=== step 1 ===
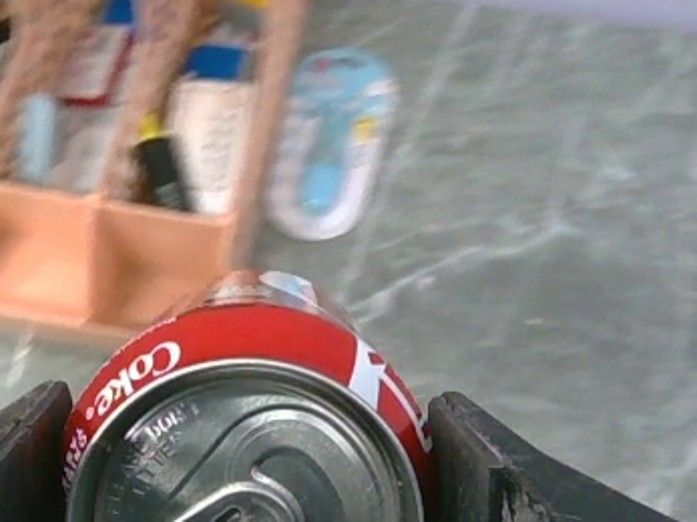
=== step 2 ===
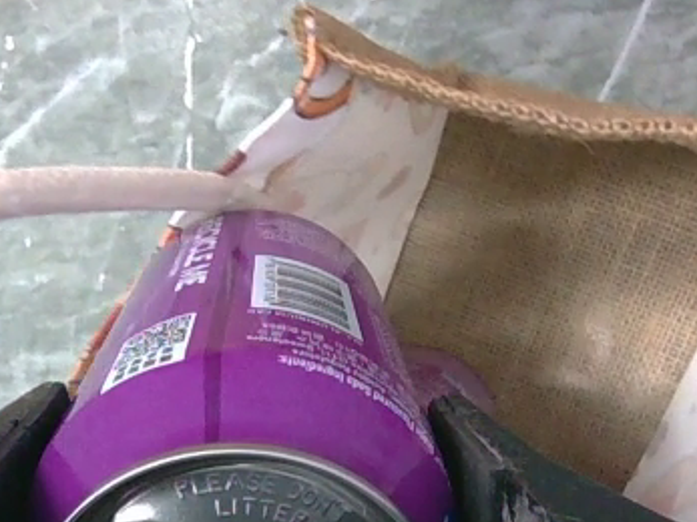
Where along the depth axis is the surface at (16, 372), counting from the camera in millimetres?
392 millimeters
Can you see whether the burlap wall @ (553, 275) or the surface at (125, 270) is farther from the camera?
The surface at (125, 270)
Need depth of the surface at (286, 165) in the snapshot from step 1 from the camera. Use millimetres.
573 millimeters
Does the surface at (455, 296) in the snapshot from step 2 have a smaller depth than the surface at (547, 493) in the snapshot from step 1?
No
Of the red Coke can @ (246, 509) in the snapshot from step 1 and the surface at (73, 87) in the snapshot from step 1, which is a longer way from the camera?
The surface at (73, 87) in the snapshot from step 1
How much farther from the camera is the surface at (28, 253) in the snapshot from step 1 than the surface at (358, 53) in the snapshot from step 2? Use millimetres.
325 millimeters
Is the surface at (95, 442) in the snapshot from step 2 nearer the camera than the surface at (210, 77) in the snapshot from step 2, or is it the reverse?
The surface at (95, 442) in the snapshot from step 2
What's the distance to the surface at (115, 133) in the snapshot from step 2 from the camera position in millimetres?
365 millimeters
